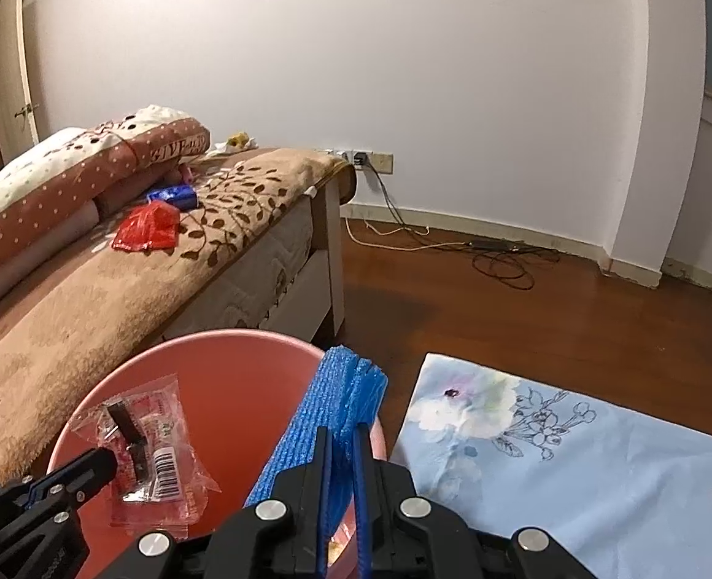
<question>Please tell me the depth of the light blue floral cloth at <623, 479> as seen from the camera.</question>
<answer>~19.3 cm.</answer>
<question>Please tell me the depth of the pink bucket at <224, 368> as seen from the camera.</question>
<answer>~28.2 cm.</answer>
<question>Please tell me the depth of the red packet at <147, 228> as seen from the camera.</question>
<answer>~45.3 cm.</answer>
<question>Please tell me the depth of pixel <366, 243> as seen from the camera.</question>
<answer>~157.7 cm.</answer>
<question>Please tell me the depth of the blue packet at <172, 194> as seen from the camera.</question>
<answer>~53.4 cm.</answer>
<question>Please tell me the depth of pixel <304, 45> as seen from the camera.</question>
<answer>~138.0 cm.</answer>
